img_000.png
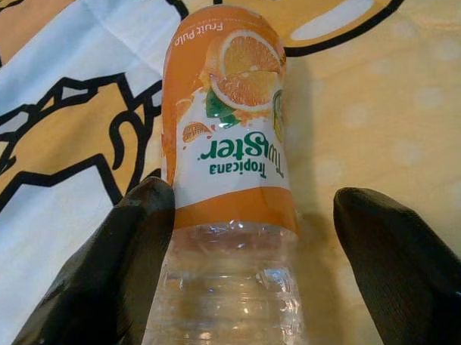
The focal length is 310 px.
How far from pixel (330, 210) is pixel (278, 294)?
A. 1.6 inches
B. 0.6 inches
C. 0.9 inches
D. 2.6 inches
A
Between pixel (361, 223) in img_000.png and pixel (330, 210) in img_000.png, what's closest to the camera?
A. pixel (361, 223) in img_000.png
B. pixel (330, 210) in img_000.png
A
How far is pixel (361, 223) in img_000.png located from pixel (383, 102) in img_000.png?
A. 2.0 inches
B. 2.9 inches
B
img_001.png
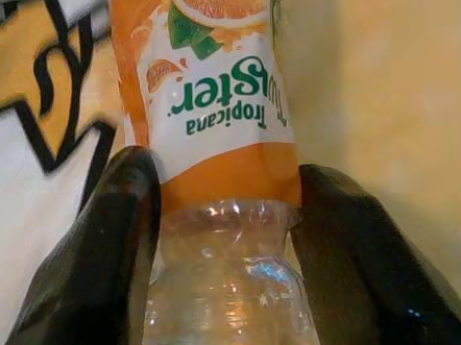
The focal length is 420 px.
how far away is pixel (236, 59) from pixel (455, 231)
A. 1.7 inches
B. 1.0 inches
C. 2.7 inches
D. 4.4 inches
C
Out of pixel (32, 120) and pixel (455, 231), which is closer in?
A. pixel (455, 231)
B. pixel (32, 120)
A
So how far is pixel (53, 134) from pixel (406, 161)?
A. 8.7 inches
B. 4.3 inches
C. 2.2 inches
B
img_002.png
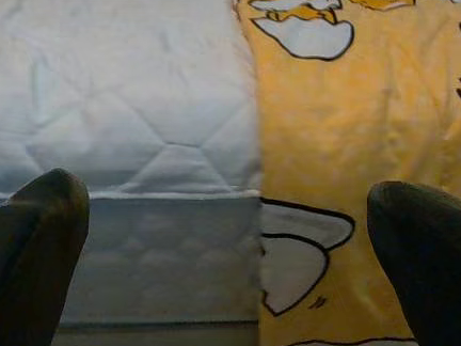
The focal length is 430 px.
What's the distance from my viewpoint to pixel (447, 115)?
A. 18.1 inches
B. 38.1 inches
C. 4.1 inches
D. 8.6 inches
A
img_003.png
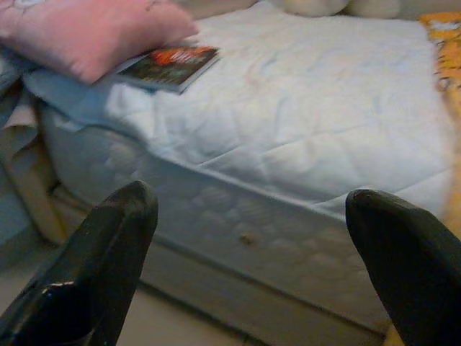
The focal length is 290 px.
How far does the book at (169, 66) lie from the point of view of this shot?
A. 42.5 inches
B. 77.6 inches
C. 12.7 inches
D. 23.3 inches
D
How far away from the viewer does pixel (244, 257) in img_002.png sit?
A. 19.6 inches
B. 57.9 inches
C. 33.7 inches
A
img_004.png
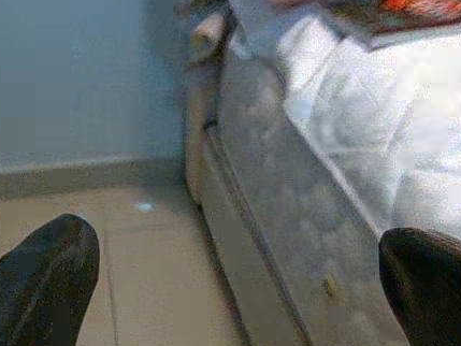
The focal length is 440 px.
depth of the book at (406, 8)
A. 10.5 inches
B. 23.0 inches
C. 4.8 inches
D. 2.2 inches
B
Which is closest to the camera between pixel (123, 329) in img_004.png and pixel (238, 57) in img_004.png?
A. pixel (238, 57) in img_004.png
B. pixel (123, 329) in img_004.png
A
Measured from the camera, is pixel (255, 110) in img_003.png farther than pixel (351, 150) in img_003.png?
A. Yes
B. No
A
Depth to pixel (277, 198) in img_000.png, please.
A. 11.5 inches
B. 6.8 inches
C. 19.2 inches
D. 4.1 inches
D
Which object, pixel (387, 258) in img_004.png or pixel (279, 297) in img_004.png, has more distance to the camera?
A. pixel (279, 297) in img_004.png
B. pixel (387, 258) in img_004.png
A
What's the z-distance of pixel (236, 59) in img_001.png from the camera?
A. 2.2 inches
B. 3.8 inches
B
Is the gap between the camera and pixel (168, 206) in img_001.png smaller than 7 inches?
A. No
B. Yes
B
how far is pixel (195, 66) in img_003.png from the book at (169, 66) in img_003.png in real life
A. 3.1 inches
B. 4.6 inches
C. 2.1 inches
C
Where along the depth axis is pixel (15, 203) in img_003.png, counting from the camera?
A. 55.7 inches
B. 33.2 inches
B
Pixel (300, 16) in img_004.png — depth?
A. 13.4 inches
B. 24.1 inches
B
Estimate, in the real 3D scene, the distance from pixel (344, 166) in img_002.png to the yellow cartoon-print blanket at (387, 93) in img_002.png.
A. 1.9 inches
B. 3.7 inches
B
